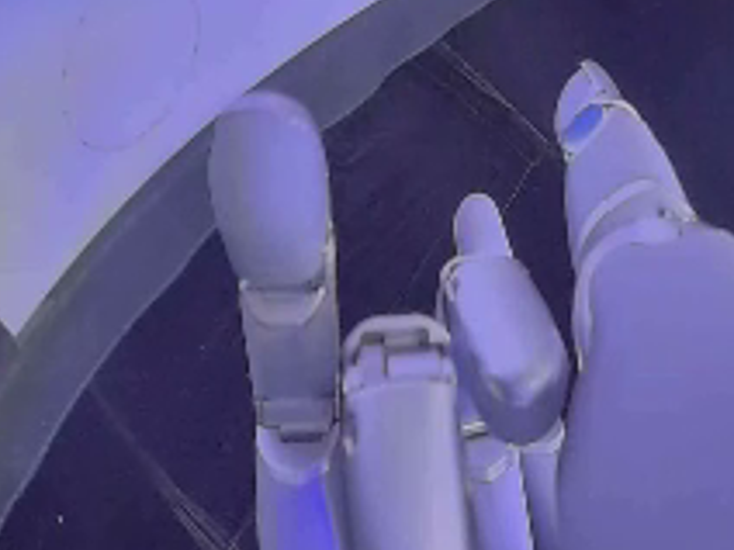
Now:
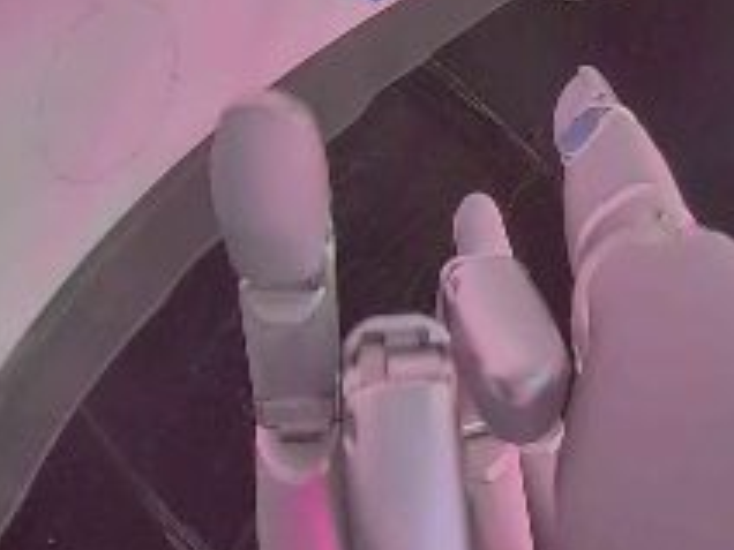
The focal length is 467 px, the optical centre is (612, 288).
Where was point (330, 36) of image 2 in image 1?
[348, 12]
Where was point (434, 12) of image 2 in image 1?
out of view
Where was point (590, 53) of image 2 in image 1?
[595, 44]
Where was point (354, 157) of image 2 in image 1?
[364, 138]
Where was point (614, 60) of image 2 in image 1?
[620, 51]
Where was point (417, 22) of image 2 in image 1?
[430, 2]
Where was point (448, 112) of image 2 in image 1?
[457, 95]
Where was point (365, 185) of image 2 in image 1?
[374, 166]
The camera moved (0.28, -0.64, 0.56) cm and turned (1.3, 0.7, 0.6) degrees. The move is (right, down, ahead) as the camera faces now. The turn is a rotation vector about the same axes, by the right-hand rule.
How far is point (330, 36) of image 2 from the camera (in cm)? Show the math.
In image 1: (348, 12)
Lens distortion: too large to triangulate
Depth: about 22.8 cm
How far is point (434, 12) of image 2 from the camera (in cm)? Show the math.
In image 1: out of view, so can't triangulate
Depth: about 34.4 cm
